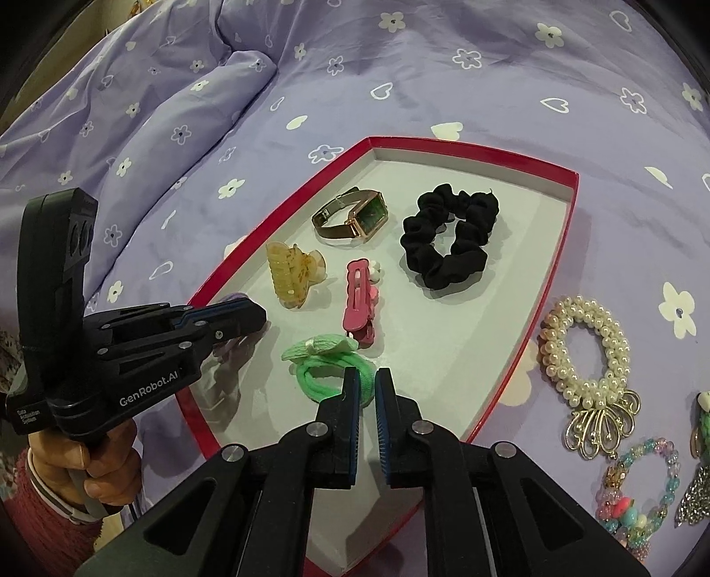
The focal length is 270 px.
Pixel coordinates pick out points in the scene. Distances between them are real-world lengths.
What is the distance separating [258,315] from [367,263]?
0.262 ft

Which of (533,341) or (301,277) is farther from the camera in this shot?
(301,277)

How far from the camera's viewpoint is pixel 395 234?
0.628 ft

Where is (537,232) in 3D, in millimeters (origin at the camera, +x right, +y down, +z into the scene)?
(118, -48, 151)

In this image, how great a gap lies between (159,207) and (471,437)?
22.80 inches

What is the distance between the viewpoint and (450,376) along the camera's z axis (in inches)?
4.95

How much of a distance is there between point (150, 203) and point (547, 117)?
65.5 centimetres

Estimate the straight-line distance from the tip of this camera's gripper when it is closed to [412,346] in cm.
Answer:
3.2

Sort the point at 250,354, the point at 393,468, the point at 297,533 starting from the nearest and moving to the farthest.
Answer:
the point at 297,533 → the point at 393,468 → the point at 250,354

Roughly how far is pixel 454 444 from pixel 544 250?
0.14m

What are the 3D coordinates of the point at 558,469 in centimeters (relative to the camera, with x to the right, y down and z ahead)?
(8.9, 7.5, 8.2)

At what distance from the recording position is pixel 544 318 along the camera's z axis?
12.1 centimetres

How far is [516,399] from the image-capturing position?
108 mm

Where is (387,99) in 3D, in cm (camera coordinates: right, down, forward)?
(3.6, -27.8, 29.4)

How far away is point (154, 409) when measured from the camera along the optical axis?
162 millimetres

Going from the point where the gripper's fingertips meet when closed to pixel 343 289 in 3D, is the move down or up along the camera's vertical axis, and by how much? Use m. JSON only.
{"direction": "up", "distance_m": 0.046}

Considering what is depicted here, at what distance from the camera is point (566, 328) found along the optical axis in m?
0.11

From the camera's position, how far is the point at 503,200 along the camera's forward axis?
175 millimetres

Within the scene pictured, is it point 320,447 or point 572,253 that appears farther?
point 572,253

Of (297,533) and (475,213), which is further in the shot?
(475,213)

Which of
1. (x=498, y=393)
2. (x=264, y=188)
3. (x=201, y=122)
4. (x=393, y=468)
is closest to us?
(x=393, y=468)

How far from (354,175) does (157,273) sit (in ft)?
0.88

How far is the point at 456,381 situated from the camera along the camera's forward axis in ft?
0.40

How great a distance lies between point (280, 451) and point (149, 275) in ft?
1.12

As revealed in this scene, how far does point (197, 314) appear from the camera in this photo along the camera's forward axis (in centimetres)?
14.7

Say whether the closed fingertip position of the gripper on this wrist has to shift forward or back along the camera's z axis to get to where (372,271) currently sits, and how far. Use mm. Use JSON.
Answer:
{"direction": "forward", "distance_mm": 41}

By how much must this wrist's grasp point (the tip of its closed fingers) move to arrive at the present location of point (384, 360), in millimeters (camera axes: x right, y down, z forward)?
(11, -7, 13)
